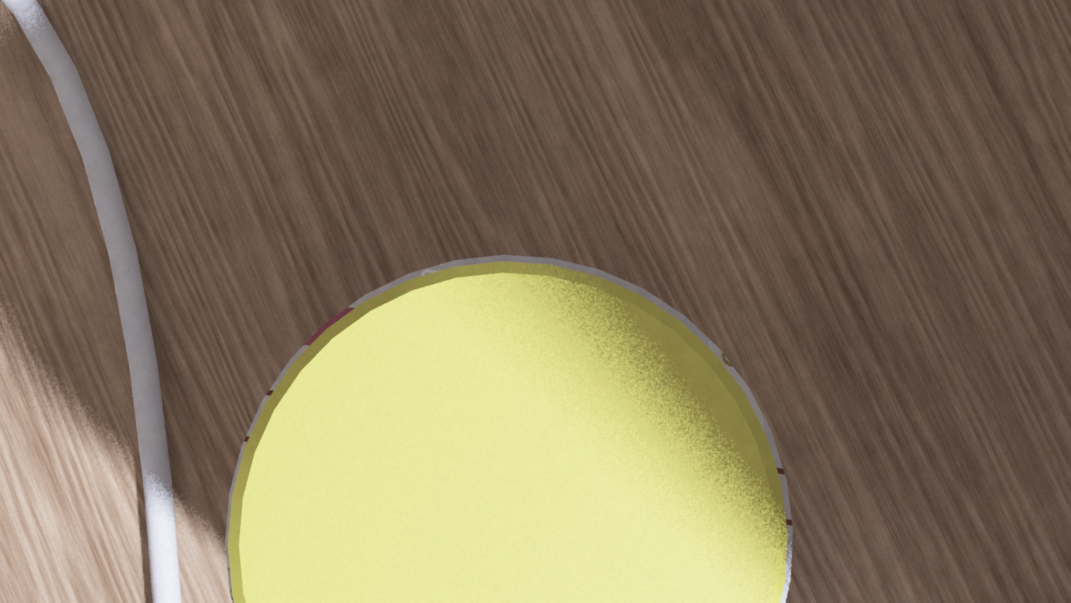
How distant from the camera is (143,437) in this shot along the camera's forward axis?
362 mm

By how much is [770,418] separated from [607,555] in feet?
0.421

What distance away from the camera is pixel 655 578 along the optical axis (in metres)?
0.247

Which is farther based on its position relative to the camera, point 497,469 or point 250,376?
point 250,376

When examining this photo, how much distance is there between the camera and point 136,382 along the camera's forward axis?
363mm

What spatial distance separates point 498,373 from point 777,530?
4.7 centimetres

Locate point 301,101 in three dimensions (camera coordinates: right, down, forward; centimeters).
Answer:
(-5.2, -4.4, 37.6)

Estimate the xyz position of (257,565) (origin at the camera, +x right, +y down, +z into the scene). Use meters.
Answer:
(-0.041, 0.039, 0.247)

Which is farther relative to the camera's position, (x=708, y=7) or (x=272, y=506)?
(x=708, y=7)

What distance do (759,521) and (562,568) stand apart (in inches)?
1.16

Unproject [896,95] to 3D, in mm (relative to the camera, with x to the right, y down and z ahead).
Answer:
(80, -46, 377)

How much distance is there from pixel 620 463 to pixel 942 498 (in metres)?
0.141

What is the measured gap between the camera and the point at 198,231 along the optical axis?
37.3 cm

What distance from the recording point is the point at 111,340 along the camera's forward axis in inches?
14.56

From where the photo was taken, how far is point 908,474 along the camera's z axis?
36.7 centimetres

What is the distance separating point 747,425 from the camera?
25.0 centimetres

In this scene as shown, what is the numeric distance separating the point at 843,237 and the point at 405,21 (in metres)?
0.108

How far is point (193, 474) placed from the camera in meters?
0.367

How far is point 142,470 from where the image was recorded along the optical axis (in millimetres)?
362

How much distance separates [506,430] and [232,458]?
0.134 metres
